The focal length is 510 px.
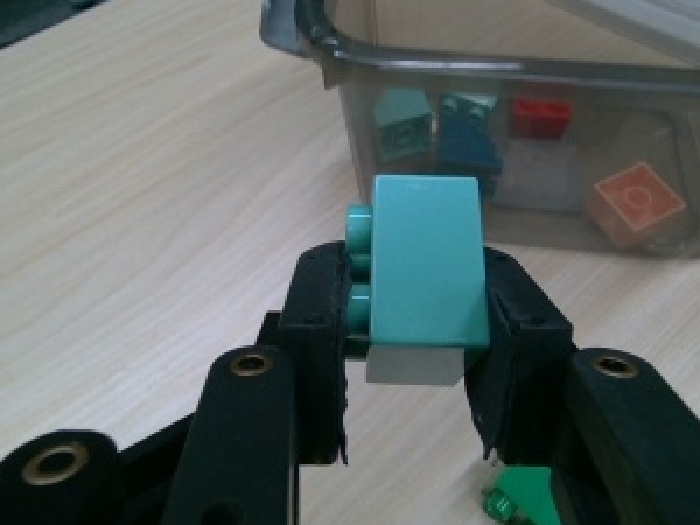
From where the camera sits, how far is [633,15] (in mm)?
352

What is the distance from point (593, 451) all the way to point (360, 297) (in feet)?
0.15

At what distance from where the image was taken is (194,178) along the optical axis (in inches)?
12.23

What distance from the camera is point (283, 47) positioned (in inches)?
7.98

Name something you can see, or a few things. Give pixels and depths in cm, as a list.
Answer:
- orange block [635,199]: 21.9 cm
- teal brick [425,262]: 9.4 cm

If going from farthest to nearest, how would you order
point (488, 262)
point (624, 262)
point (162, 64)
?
point (162, 64), point (624, 262), point (488, 262)

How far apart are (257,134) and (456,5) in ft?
0.61

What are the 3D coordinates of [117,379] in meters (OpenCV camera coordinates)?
(-0.114, 0.057, 0.250)

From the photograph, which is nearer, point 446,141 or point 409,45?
point 446,141

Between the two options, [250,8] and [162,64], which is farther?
[250,8]

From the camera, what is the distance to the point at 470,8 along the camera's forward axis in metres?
0.38

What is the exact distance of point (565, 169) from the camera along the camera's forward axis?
0.21 metres

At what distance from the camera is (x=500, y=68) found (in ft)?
0.52

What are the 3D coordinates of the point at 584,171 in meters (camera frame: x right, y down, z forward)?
(0.096, -0.037, 0.206)

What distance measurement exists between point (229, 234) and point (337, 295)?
21.3cm

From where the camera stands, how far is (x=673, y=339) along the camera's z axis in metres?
0.24

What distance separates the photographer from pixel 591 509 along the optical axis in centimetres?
6.8

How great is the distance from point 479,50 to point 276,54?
144 millimetres
